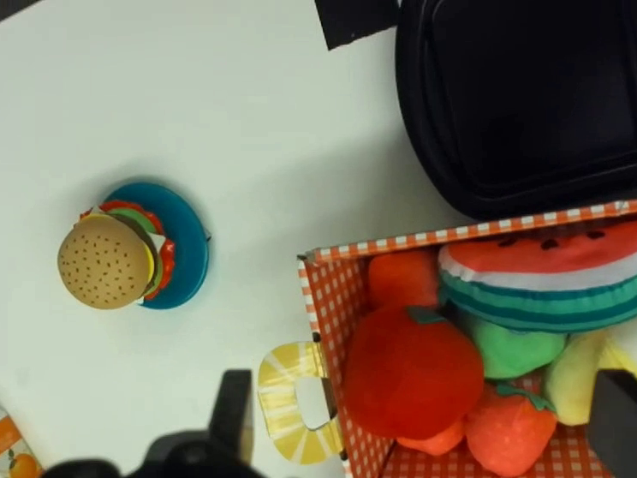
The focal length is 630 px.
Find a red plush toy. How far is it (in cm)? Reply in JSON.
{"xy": [416, 378], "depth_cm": 33.8}
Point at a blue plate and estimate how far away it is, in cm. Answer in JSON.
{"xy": [189, 253], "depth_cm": 47.2}
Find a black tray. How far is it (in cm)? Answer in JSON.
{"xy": [604, 104], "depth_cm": 37.4}
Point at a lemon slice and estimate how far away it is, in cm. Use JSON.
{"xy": [293, 412], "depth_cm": 37.2}
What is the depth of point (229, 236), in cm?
47.5
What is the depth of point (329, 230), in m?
0.45
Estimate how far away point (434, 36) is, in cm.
38.4
